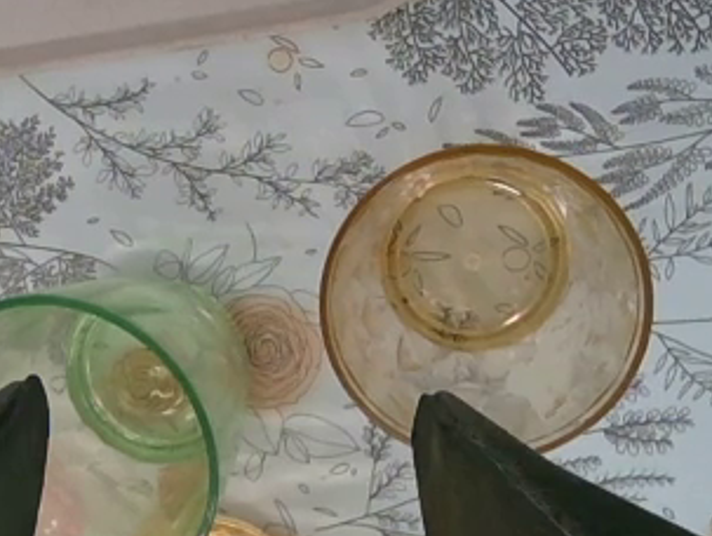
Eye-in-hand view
How far away from the viewer does the surface at (590, 90) sit?
=> 279 millimetres
Find the distance between the surface at (590, 90) and the surface at (675, 320).
=> 73 millimetres
How far from the camera would you say the surface at (710, 217) is?
=> 282 millimetres
Give an estimate of the distance between the surface at (687, 149) and the surface at (316, 523).
=> 164 millimetres
camera to the surface at (675, 320) distance pls
=> 288 millimetres
